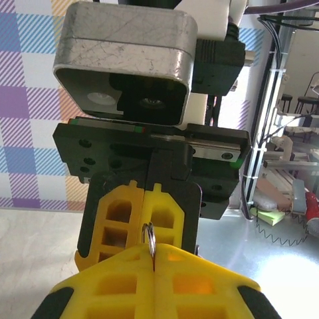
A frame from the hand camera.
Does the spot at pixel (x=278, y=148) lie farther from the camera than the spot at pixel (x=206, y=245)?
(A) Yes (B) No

A

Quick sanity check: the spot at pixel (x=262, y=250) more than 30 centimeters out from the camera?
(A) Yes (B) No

A

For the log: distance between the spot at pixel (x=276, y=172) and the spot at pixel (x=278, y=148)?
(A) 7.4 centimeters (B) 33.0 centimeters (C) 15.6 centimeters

C

